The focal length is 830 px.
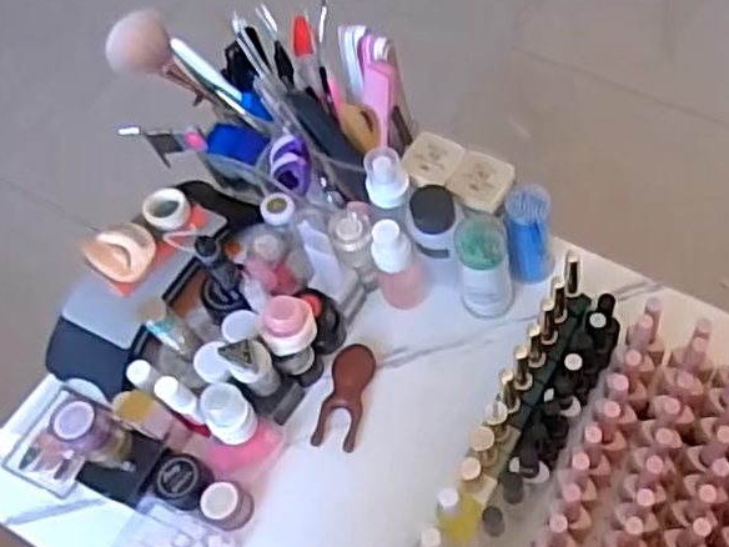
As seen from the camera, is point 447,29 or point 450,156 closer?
point 450,156

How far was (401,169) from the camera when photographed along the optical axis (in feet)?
2.20

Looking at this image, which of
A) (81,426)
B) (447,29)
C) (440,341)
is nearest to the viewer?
(81,426)

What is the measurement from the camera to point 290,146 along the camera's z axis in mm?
711

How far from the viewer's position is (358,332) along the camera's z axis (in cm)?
74.4

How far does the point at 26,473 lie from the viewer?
0.74 meters

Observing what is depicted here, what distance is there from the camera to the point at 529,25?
7.902 ft

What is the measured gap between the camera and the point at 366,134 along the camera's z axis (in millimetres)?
701

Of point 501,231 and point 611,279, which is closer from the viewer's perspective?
point 501,231

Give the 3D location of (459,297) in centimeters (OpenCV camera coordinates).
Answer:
(8.8, 2.2, 73.5)

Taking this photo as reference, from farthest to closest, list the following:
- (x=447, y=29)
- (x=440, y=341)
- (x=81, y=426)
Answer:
(x=447, y=29), (x=440, y=341), (x=81, y=426)

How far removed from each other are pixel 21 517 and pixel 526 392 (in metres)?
0.42

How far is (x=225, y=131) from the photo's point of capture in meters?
0.79

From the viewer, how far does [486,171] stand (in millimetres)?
670

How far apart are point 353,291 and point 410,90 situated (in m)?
2.00

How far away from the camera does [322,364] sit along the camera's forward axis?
731mm

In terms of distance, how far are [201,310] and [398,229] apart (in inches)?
7.58

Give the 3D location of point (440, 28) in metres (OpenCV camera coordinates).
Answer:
(0.246, -0.760, 2.572)

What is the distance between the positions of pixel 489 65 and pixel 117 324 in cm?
198.9

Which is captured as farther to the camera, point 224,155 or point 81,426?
point 224,155

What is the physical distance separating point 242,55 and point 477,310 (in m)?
0.30

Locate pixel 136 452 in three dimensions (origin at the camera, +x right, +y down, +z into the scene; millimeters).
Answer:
(-174, 142, 695)

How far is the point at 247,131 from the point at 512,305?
0.29 meters
